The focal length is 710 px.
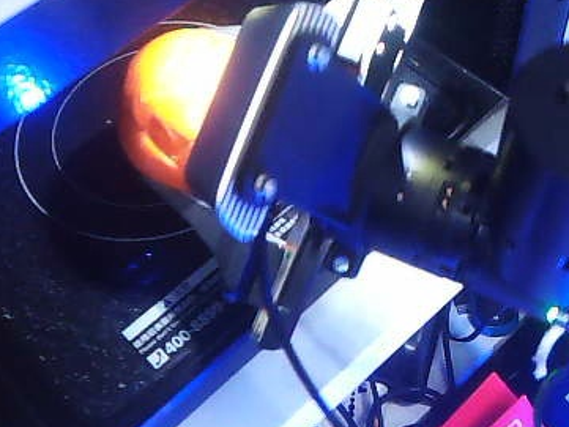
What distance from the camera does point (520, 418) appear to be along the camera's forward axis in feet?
1.765

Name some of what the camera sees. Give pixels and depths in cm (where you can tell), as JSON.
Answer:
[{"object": "round glass turntable", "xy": [74, 188]}, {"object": "orange", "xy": [172, 101], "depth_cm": 31.4}]

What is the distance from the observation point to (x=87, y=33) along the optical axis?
0.176m

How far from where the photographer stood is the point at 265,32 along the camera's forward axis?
0.745 feet

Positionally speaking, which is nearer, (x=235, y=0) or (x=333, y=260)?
(x=333, y=260)

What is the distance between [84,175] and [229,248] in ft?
0.479

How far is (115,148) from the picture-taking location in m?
0.416

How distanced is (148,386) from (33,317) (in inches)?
2.86

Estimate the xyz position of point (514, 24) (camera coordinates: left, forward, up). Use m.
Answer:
(-0.119, 0.367, 0.097)

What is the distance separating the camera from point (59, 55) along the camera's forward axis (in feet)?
0.575

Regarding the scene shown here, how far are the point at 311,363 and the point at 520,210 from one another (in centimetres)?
18.6

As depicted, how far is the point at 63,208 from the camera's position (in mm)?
398

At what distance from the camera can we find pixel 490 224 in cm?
26.5

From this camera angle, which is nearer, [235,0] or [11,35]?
[11,35]

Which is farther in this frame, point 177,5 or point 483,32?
point 483,32

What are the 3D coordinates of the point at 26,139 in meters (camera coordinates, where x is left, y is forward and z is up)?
(0.149, 0.428, 0.042)

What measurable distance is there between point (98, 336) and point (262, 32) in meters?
0.191

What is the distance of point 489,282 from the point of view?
275 mm
